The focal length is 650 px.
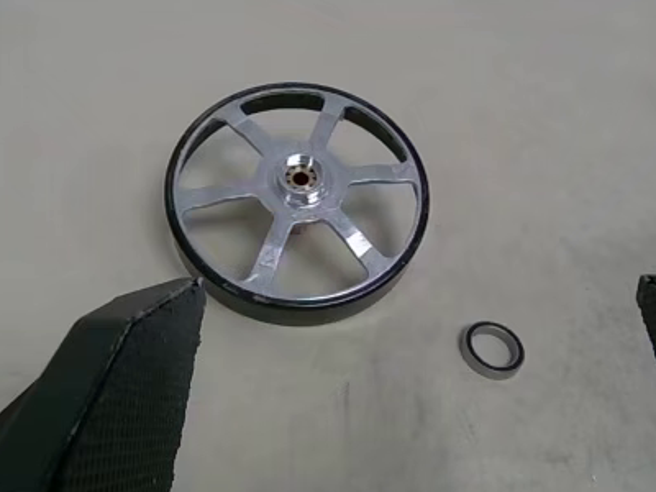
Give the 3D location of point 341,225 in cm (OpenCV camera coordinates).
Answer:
(0.4, -0.6, 19.2)

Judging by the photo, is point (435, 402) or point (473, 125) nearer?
point (435, 402)

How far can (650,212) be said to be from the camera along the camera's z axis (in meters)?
0.26

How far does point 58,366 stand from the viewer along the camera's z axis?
70mm

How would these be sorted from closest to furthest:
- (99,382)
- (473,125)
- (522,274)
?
(99,382)
(522,274)
(473,125)

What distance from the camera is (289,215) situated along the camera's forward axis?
0.630 feet

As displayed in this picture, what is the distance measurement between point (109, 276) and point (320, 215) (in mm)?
65

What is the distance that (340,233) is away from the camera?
19.1cm

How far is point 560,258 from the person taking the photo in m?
0.23

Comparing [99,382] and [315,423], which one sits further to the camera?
[315,423]

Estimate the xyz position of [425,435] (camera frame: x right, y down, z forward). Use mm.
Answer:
(27, 52, 177)

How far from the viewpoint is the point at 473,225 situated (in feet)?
0.78

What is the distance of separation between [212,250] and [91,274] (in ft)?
0.12

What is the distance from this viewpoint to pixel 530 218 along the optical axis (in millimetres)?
245

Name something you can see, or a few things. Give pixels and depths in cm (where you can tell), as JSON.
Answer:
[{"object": "small ring", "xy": [492, 346]}, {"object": "rotor", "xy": [297, 204], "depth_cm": 19.4}]

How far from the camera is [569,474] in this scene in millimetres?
177

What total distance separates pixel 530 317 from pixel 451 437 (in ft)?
0.18

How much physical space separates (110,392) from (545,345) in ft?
0.55
